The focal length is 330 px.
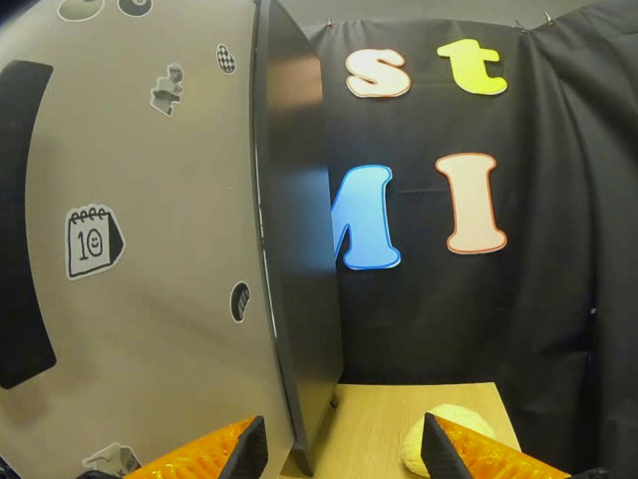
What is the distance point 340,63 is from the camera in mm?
860

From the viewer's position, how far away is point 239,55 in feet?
1.004

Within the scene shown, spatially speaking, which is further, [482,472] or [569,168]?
[569,168]

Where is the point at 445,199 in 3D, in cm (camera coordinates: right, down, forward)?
(31.3, -12.4, 76.0)

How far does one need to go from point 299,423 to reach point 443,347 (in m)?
0.519

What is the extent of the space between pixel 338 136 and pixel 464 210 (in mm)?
393

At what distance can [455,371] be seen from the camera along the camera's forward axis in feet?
2.427

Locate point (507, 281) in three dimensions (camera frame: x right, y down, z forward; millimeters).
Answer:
(481, 107, 712)

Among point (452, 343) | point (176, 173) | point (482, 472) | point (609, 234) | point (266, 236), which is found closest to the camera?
point (482, 472)

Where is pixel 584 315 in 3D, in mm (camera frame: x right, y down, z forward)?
(685, 190, 598)

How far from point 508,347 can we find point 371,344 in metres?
0.382

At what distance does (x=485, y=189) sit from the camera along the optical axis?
2.421 feet

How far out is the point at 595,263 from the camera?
22.95 inches

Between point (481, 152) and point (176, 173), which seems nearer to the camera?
point (176, 173)

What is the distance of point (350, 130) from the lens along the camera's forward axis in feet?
2.700

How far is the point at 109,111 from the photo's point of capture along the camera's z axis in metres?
0.144

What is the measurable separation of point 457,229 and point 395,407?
50.7 cm

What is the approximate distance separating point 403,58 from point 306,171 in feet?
2.238

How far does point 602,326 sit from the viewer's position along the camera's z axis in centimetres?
52.5

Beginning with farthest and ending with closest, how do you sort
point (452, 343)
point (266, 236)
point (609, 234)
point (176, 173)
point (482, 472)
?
point (452, 343) → point (609, 234) → point (266, 236) → point (176, 173) → point (482, 472)

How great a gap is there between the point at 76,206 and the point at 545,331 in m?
0.934

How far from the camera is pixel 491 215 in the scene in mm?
731

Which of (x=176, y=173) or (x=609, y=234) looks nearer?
(x=176, y=173)
